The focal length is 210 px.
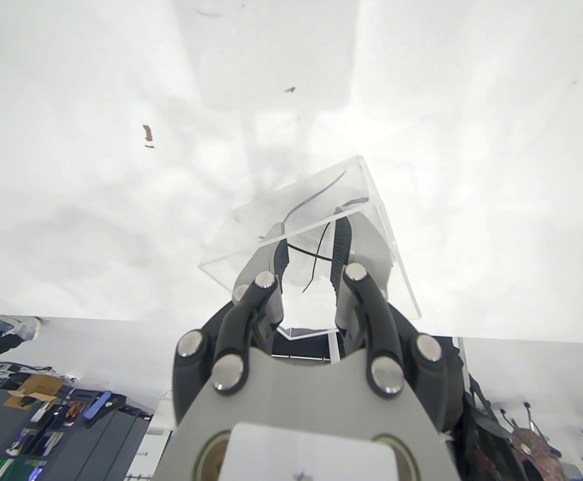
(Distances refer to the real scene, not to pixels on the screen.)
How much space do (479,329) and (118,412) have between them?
219.19 inches

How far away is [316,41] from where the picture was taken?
7.4cm

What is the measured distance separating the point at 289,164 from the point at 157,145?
0.230 ft

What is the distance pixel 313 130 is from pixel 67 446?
210.69 inches

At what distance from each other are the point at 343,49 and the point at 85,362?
3973 millimetres

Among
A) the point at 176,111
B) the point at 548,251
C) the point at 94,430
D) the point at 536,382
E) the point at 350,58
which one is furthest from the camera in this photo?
the point at 94,430

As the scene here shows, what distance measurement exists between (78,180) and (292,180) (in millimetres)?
131

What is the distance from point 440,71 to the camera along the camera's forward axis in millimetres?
75

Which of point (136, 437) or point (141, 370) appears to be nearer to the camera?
point (141, 370)

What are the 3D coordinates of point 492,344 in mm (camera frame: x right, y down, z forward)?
(1604, 824, 1589)

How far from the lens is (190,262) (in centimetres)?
18.3

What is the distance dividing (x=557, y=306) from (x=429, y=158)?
21.1 centimetres

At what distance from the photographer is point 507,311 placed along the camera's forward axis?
185mm

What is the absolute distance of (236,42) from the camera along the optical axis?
7.9 cm

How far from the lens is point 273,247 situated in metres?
0.104

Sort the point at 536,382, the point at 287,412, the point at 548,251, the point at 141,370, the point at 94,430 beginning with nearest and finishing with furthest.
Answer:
the point at 287,412, the point at 548,251, the point at 536,382, the point at 141,370, the point at 94,430

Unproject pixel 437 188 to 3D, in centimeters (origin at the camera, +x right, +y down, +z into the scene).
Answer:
(8.4, -3.0, 11.0)

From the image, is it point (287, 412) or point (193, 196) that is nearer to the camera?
point (287, 412)

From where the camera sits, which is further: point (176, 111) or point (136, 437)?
point (136, 437)

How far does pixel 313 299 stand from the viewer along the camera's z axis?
20.4cm

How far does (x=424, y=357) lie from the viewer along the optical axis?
63mm

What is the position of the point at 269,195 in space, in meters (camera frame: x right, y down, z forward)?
(-0.013, -0.028, 0.127)

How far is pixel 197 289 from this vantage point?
0.691ft
